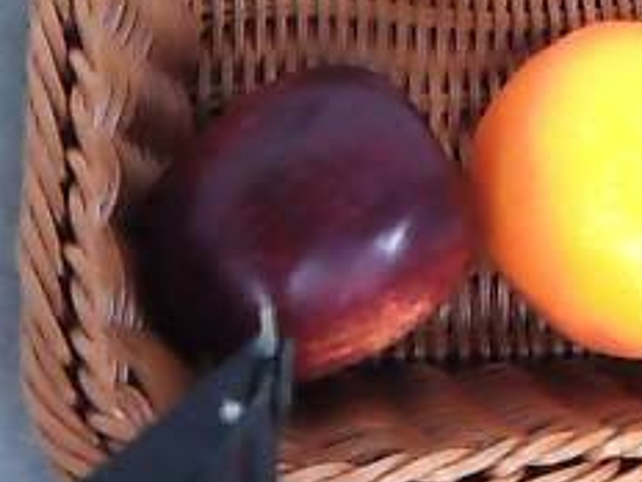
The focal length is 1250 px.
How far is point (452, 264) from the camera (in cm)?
26.1
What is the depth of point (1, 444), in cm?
27.9
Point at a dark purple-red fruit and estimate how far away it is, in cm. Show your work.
Location: (316, 203)
Edge pixels: (160, 328), (434, 139)
Size in pixels = √((434 − 160)² + (328 − 139)²) = 333 px
True size ≈ 6.7 cm
Distance from the camera = focal length × true size / size in pixels = 1250 × 6.7 / 333 = 25.2 cm
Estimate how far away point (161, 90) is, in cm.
28.6
